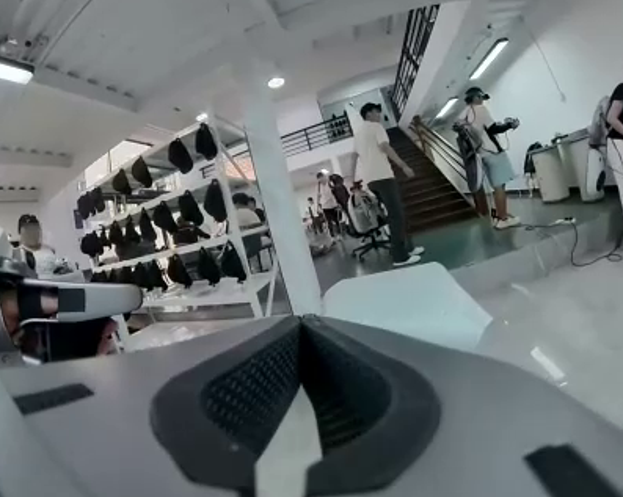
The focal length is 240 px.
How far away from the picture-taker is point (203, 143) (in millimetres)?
1411

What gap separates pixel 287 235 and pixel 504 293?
6.082 feet

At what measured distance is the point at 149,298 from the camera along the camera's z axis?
6.224 feet

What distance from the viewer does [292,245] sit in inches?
78.70

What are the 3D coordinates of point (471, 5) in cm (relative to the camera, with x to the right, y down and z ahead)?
(170.9, -236.1, 138.0)

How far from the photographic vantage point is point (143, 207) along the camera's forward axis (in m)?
1.69

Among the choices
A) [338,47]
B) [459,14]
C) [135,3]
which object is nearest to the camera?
[135,3]

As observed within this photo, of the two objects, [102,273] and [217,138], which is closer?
[217,138]

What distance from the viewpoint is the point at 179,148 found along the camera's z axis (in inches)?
58.41

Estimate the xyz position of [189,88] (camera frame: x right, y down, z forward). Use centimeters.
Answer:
(-132.1, -166.6, 198.8)

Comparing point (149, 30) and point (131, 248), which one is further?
point (131, 248)

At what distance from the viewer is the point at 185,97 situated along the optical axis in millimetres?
2136

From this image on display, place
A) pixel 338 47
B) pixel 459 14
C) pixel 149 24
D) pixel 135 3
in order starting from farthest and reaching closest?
pixel 338 47 → pixel 459 14 → pixel 149 24 → pixel 135 3

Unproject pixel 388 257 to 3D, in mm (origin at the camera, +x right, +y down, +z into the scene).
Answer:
(915, 127, 2812)

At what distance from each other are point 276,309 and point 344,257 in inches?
59.07

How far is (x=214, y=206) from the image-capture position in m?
1.48

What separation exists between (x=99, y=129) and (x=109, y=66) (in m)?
1.33

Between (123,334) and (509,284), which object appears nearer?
(123,334)

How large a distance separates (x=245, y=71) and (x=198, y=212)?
1400mm

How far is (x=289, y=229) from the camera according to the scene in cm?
198.2

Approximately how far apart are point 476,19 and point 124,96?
424.8 centimetres

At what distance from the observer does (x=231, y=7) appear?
4.321 ft

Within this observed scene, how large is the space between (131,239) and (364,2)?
2994mm
